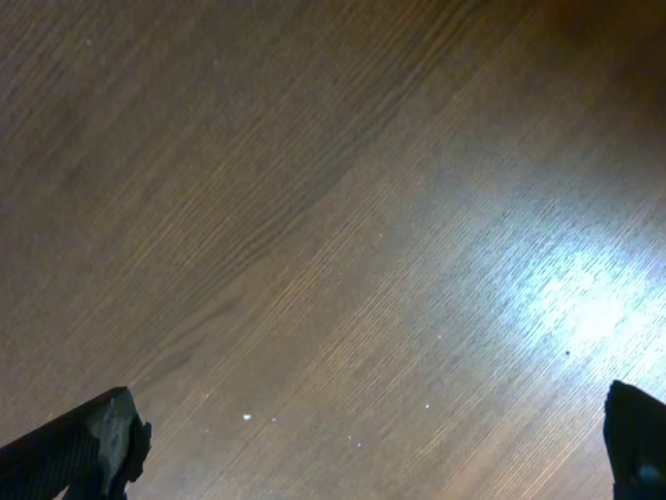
Prompt: Quick one: depth of the spot at pixel (61, 36) in millimeters?
Response: About 280 mm

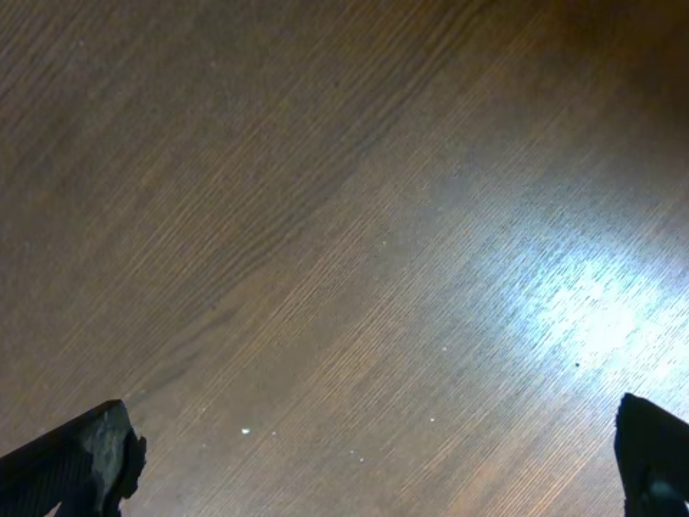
Prompt: Quick one: depth of the spot at pixel (520, 424) in millimeters?
Response: About 346 mm

